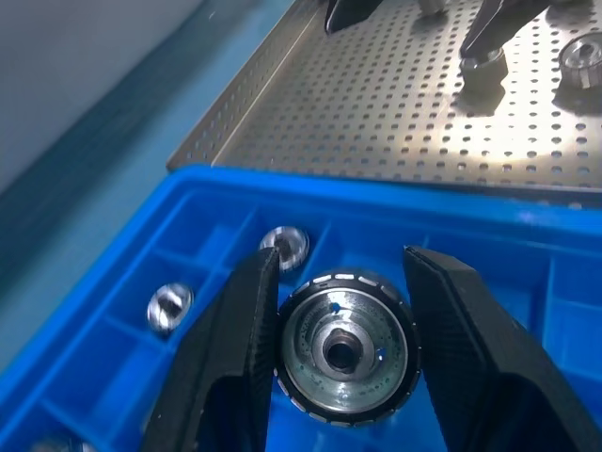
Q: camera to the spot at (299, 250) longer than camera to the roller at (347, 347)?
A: Yes
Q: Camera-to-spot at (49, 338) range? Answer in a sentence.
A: The spot at (49, 338) sits about 20.0 cm away.
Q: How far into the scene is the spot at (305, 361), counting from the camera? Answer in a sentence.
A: The spot at (305, 361) sits about 9.1 cm away.
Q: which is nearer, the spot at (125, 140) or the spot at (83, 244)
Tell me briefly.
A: Should be the spot at (83, 244).
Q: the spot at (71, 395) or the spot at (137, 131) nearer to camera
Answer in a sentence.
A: I'd say the spot at (71, 395).
